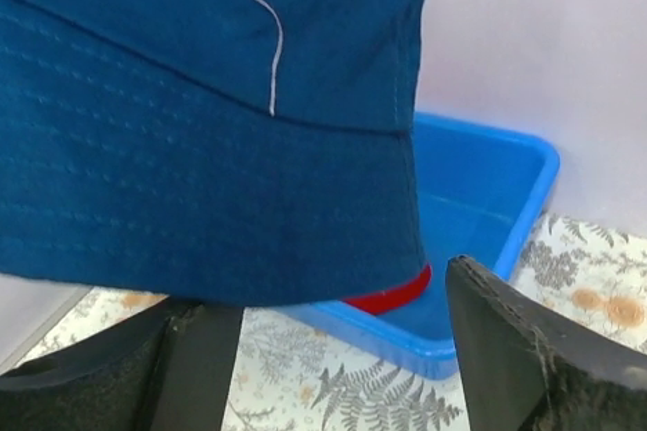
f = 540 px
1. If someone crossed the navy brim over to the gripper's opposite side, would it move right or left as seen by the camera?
Right.
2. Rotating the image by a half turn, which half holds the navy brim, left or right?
Right.
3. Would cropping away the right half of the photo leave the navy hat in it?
Yes.
